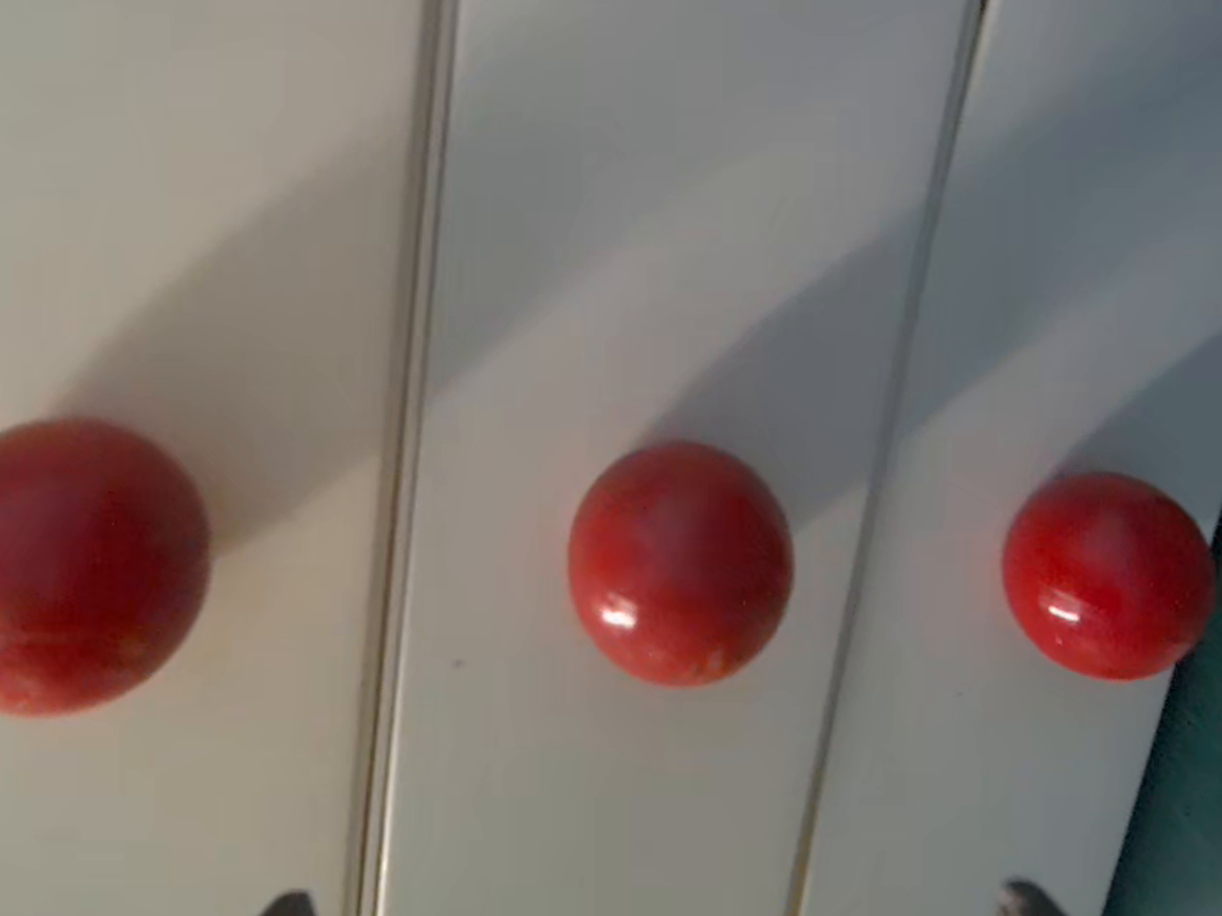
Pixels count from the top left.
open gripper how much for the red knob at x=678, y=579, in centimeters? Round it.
roughly 3 centimeters

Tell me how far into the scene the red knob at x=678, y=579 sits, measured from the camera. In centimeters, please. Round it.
12 centimeters.

